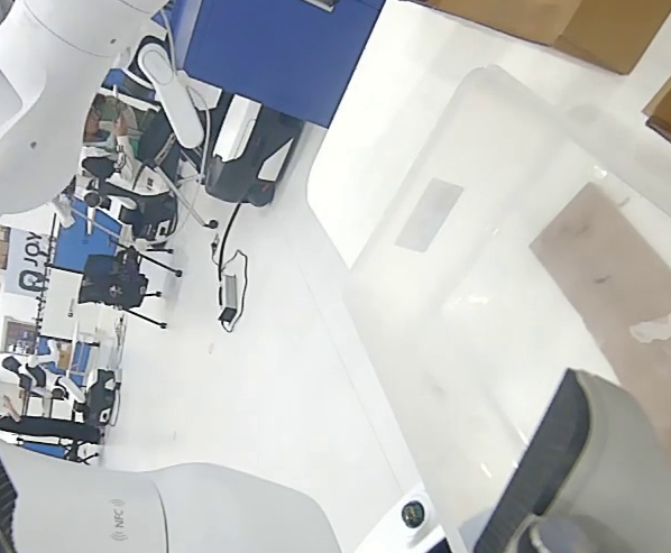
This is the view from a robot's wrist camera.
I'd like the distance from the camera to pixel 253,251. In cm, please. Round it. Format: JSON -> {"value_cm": 243}
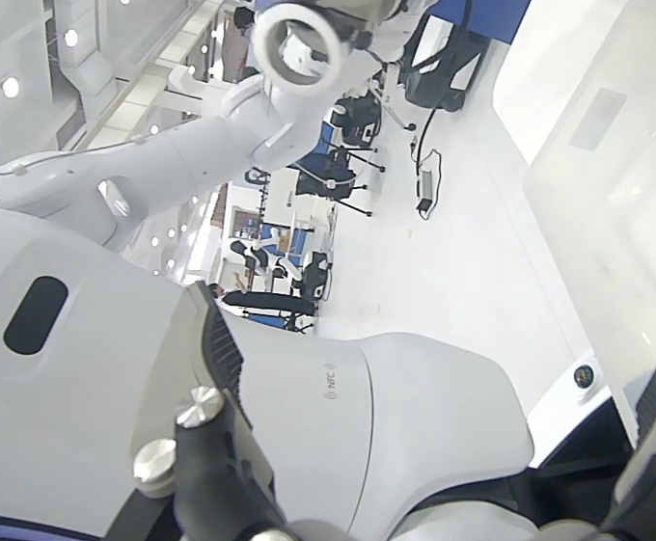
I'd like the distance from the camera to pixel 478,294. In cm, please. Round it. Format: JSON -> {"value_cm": 177}
